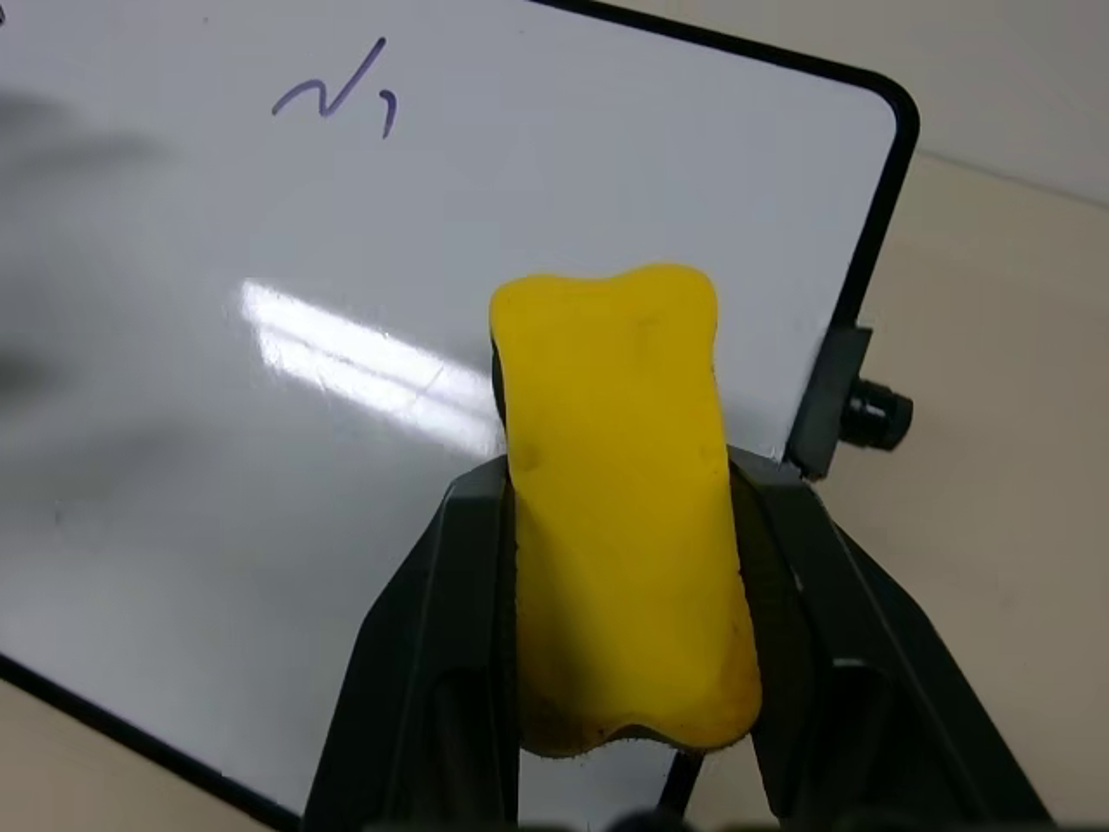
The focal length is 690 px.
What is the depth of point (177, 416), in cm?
13.4
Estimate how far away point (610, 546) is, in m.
0.087
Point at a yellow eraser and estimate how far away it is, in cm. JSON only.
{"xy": [633, 619], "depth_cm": 8.2}
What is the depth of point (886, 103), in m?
0.143
